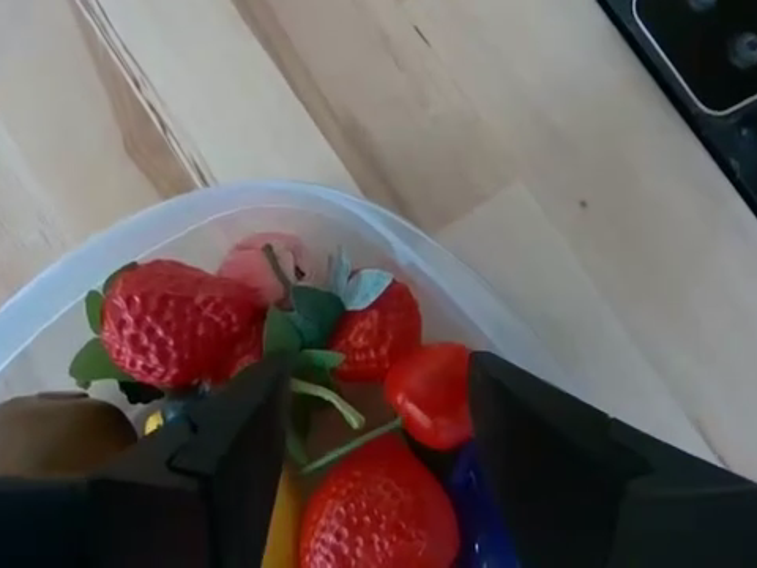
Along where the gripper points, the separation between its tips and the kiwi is 0.6 centimetres.
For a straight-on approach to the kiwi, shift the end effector 8.5 centimetres to the left and 2.2 centimetres down.
